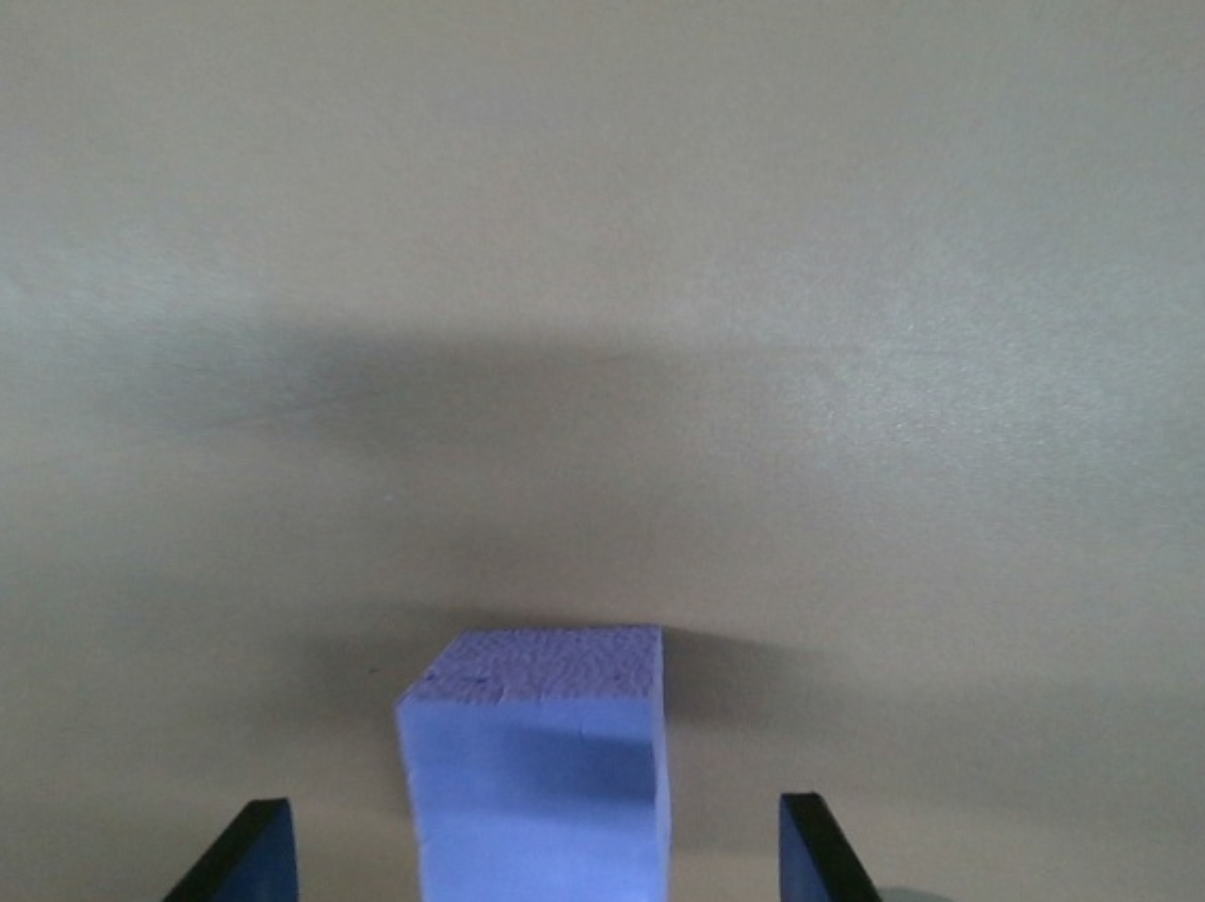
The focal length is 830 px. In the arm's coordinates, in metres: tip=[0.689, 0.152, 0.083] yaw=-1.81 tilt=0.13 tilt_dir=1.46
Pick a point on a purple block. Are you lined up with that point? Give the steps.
Purple block: at (529, 728)
Spot straight below the gripper: (560, 751)
Offset right in the picture ≈ -0.007 m
Offset up in the picture ≈ 0.006 m
Picture right, in the arm's axes = (cos(yaw), sin(yaw)) = (cos(-1.81), sin(-1.81)) = (-0.237, -0.972)
Picture up, in the arm's axes = (-sin(yaw), cos(yaw)) = (0.972, -0.237)
Move = offset right × picture right + offset up × picture up = -0.007 × (-0.237, -0.972) + 0.006 × (0.972, -0.237) = (0.007, 0.005) m
New position = tip + move = (0.689, 0.152) + (0.007, 0.005) = (0.696, 0.157) m
Distance to move = √(0.007² + 0.005²) = 0.009 m
Lined up (within 0.02 m)? 0.009 < 0.02, so yes
